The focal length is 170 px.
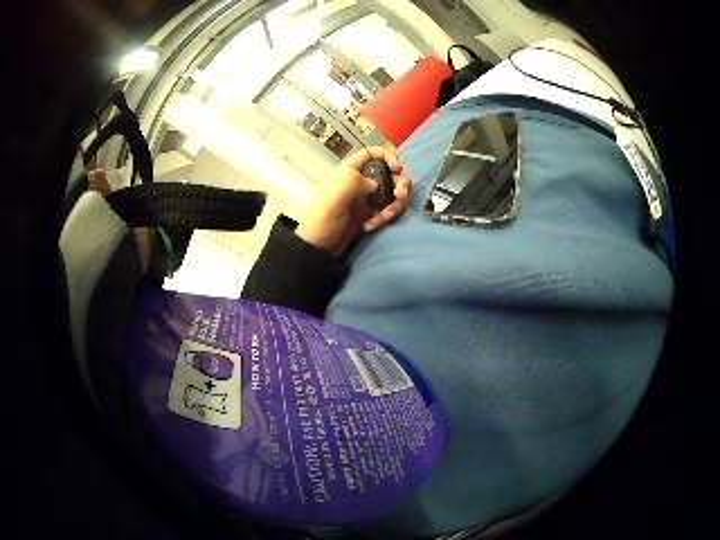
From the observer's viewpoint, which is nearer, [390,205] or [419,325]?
[419,325]

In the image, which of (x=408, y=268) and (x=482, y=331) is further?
(x=408, y=268)

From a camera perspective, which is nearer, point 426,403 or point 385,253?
point 426,403

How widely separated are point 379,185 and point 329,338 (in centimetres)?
13.7

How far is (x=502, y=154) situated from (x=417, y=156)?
119 mm

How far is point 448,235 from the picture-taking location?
10.6 centimetres

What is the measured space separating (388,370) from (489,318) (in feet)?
0.186

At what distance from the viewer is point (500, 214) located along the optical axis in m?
0.083

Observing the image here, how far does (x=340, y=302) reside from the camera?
6.01 inches

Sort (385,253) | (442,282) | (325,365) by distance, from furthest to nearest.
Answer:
(385,253) > (442,282) > (325,365)

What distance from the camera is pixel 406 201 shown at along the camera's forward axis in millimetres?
149

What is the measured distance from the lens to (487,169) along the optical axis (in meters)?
0.100

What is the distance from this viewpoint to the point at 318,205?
148mm

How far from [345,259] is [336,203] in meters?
0.067

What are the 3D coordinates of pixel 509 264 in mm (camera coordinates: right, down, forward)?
(72, 2, 68)

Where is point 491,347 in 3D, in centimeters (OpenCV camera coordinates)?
(6.2, 4.3, 6.5)

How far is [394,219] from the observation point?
159mm

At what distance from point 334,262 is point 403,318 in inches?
3.17

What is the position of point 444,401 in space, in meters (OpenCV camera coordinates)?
(0.041, 0.074, 0.066)

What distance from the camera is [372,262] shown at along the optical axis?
0.143m

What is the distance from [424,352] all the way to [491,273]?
5.8cm

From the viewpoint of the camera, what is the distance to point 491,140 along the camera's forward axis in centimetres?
10.5

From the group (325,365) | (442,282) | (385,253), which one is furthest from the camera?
(385,253)
